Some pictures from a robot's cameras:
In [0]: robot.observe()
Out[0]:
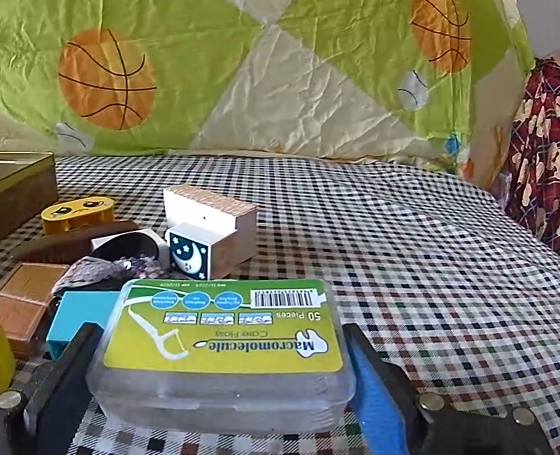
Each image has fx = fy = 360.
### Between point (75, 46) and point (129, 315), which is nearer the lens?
Point (129, 315)

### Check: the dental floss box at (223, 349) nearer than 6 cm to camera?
No

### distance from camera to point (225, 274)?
25.3 cm

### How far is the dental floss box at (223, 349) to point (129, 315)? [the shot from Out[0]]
3.4 cm

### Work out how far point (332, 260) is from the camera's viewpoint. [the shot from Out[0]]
30.7 cm

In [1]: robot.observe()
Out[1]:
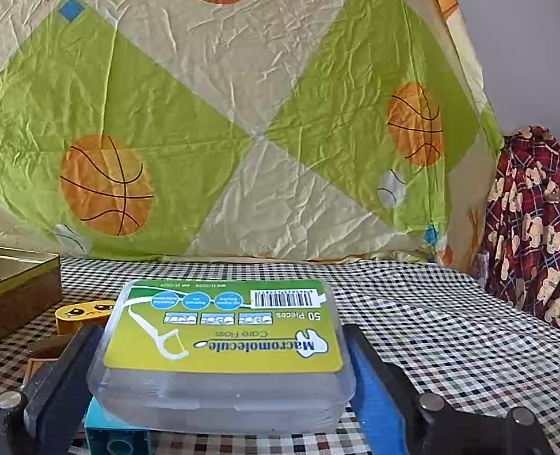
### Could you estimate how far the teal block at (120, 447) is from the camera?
13.2 cm

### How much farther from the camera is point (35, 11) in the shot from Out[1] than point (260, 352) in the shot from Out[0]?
31.6 cm

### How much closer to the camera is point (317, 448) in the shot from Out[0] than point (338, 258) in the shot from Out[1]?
45.3 cm

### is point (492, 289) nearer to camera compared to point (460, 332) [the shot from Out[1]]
No

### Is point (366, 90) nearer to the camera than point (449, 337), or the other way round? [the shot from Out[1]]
Point (449, 337)

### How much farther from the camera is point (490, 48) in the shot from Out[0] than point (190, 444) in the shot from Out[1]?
36.3 cm

